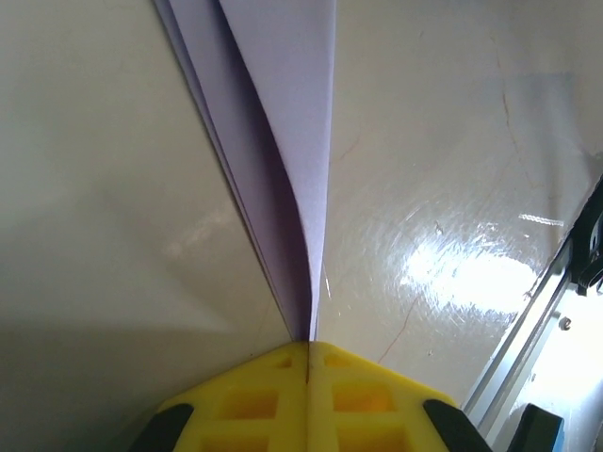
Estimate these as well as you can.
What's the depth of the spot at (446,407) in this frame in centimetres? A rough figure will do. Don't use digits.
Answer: six centimetres
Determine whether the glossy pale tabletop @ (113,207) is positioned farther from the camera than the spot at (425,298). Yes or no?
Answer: no
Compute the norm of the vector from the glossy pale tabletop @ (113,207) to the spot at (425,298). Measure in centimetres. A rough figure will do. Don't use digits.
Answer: eleven centimetres
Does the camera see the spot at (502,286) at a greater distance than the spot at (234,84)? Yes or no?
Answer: yes
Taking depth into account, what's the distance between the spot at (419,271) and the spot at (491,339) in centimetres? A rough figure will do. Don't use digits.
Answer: nine centimetres
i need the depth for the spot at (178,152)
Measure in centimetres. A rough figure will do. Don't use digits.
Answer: six centimetres
